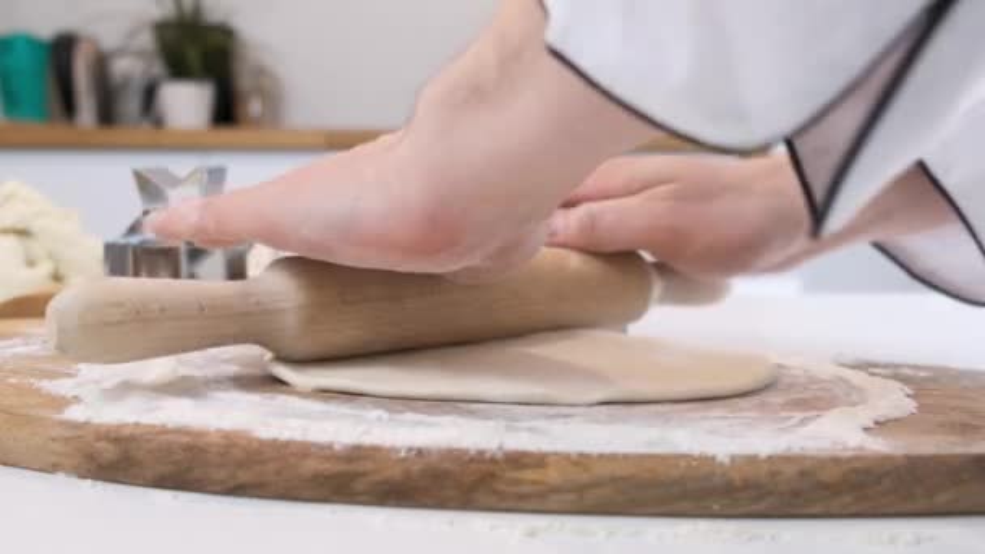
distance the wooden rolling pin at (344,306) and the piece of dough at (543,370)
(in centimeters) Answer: roughly 11 centimeters
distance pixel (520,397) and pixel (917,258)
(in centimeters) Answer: roughly 27 centimeters
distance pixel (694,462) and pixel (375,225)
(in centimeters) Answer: roughly 19 centimeters
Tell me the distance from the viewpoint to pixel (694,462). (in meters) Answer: Close to 0.65 meters.
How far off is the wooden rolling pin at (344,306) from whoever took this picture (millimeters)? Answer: The wooden rolling pin at (344,306) sits about 797 millimeters away.
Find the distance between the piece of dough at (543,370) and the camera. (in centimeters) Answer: Depth: 80 centimeters.
